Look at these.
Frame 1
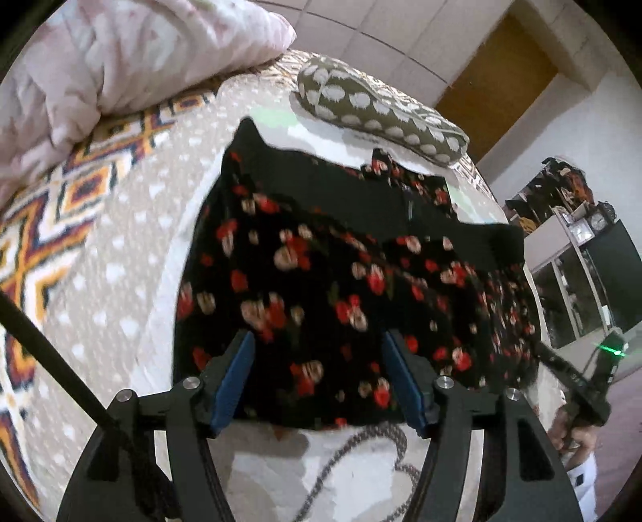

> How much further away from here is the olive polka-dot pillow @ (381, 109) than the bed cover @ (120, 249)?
232 mm
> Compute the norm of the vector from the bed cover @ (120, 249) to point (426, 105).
2366 mm
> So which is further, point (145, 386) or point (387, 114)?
point (387, 114)
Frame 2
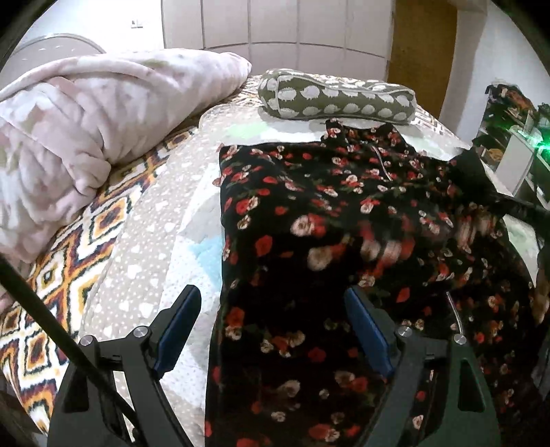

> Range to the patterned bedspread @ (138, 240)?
207 mm
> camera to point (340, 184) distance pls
235 mm
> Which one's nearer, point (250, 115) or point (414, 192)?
point (414, 192)
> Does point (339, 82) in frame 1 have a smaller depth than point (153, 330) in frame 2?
no
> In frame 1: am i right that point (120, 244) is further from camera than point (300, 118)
no
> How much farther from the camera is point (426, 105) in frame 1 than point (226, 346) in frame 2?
1549 mm
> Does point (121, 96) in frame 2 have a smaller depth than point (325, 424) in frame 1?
no
